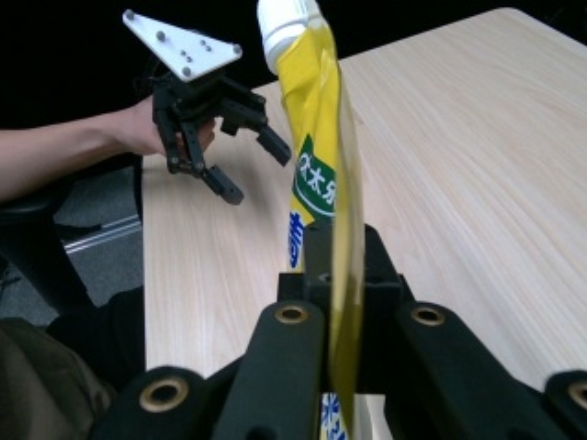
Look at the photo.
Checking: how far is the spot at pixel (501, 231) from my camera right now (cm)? 36
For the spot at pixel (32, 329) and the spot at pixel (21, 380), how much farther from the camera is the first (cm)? 9
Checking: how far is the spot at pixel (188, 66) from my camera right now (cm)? 33
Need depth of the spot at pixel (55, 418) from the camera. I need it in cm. 36
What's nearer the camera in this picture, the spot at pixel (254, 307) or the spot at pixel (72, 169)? spot at pixel (254, 307)
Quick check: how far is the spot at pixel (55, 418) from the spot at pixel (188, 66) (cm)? 33
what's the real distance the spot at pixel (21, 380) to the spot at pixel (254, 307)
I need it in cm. 22
